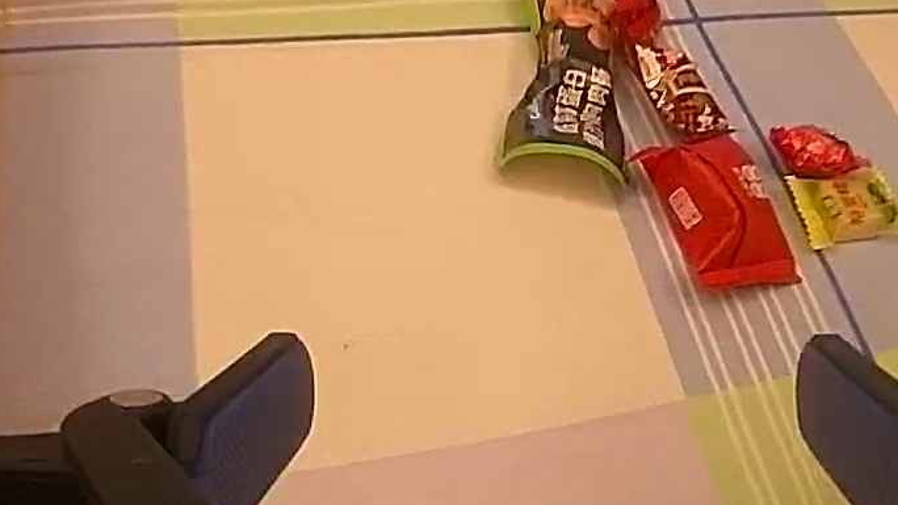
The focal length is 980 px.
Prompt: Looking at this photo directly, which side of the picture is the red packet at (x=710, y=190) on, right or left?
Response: Right

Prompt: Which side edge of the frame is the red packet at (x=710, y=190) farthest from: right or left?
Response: Left

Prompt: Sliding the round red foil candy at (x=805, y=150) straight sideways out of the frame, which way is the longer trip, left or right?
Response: Left

